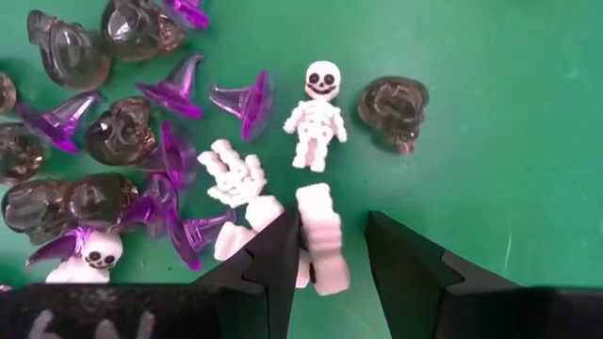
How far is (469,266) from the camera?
64 millimetres

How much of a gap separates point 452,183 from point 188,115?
0.093 metres

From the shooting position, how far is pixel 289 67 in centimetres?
10.3

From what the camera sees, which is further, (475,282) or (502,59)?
(502,59)

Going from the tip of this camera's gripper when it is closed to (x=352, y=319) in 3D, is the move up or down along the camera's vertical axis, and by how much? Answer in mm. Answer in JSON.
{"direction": "down", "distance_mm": 36}

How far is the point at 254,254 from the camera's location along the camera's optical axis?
70 millimetres

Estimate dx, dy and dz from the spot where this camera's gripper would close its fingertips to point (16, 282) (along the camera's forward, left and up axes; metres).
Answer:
(0.005, 0.118, -0.023)

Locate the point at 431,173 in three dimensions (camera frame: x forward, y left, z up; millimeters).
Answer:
(105, -45, -1)

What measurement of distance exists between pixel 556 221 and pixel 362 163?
70 mm

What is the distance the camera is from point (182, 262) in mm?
111

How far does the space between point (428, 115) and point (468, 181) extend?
0.027m

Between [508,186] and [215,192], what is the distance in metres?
0.101

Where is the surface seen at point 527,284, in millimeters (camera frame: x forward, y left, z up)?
(108, -80, -41)

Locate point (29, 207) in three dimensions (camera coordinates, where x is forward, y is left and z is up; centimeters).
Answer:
(10.1, 9.1, -1.2)

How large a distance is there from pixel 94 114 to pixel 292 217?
0.079m

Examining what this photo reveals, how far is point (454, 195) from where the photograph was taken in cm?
10.5

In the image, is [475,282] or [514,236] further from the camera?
[514,236]

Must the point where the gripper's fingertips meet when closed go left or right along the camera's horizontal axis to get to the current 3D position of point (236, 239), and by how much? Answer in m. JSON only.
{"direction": "left", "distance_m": 0.033}

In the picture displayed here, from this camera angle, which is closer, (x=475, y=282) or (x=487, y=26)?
(x=475, y=282)

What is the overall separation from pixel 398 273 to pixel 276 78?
0.235 ft

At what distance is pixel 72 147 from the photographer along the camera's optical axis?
10.4cm

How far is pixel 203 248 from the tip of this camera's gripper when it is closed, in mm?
47

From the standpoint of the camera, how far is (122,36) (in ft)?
0.311

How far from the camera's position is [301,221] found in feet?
0.339

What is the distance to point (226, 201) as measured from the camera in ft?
0.349
